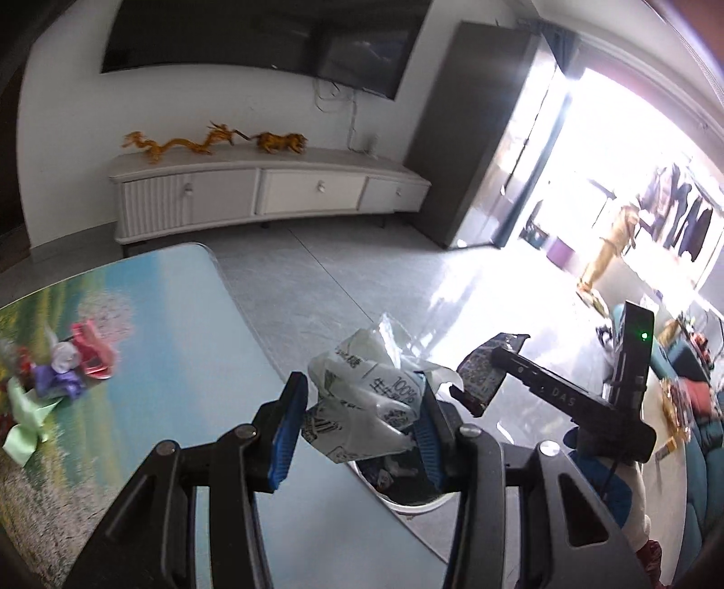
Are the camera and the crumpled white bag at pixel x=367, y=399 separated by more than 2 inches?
Yep.
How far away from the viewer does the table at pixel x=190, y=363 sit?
By my estimate, the table at pixel x=190, y=363 is 9.8 inches from the camera.
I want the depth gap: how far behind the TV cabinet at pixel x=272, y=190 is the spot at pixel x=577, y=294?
The camera's distance to the spot at pixel x=577, y=294 is greater than its distance to the TV cabinet at pixel x=272, y=190 by 54.6 inches.
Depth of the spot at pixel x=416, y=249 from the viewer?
The z-distance from the camera to the spot at pixel x=416, y=249 is 68.1 inches.
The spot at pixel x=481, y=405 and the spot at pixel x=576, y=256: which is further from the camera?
When the spot at pixel x=481, y=405 and the spot at pixel x=576, y=256 are compared by camera distance, the farther is the spot at pixel x=576, y=256.
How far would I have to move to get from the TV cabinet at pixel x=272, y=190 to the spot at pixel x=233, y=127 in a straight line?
The real-world distance between the TV cabinet at pixel x=272, y=190 and the spot at pixel x=233, y=127 is approximately 15.5 inches.
